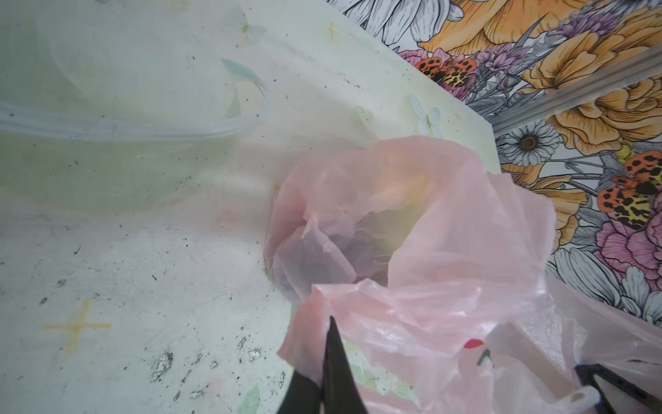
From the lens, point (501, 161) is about 708 mm away.
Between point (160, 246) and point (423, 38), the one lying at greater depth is point (423, 38).
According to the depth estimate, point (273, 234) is 243 mm from the camera.
